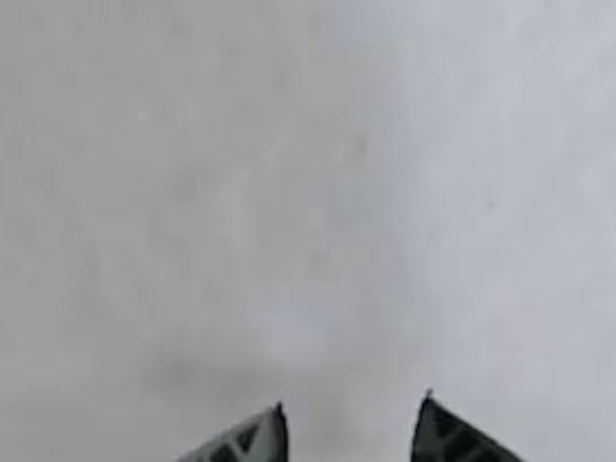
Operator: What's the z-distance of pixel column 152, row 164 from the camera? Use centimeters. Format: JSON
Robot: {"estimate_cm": 13.9}
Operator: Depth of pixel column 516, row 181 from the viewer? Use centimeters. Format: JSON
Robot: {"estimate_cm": 14.3}
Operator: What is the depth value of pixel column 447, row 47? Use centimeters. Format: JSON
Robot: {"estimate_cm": 14.2}
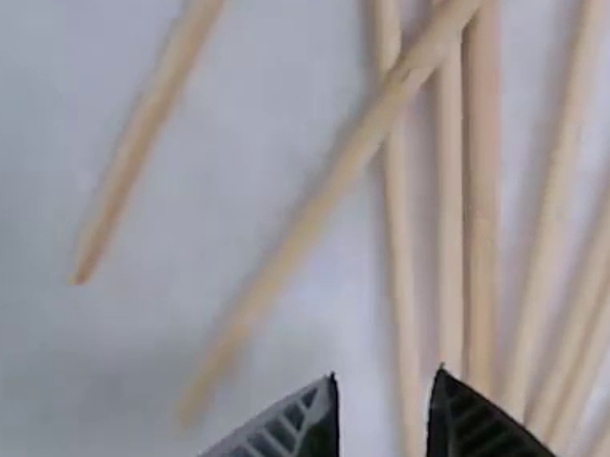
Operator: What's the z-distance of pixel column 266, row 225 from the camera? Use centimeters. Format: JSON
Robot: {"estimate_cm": 15.1}
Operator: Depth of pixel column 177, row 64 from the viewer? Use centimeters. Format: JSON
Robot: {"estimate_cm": 14.6}
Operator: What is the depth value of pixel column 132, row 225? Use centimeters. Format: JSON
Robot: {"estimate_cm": 15.6}
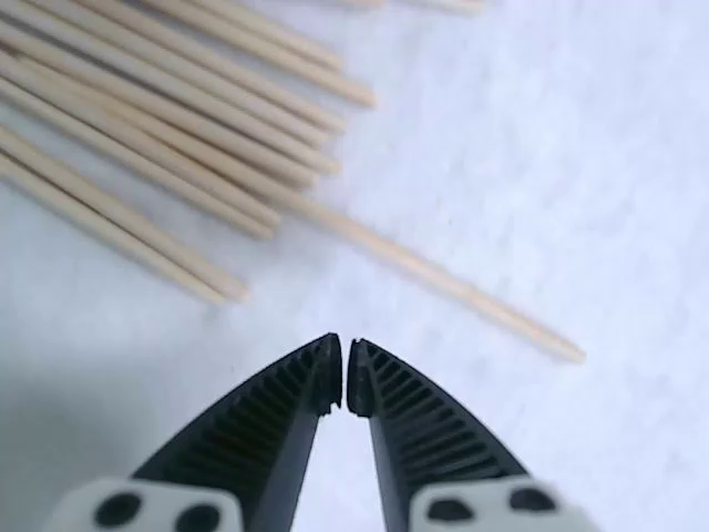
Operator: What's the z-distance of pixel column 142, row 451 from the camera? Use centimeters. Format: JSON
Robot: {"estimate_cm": 15.6}
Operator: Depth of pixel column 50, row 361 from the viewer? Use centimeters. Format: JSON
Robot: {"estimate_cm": 14.6}
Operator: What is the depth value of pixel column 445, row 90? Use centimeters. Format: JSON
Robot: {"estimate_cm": 16.0}
